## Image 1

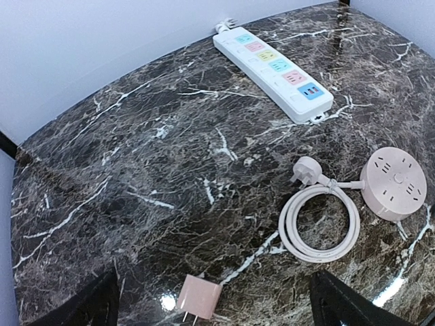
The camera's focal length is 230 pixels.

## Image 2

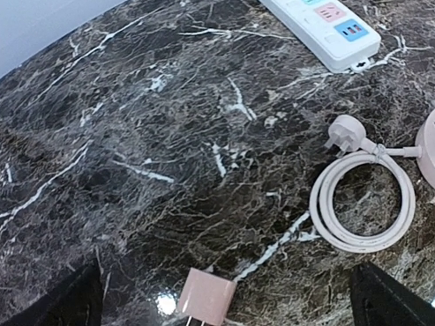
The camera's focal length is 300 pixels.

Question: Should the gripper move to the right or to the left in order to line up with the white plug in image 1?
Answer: right

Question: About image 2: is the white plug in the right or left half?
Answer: right

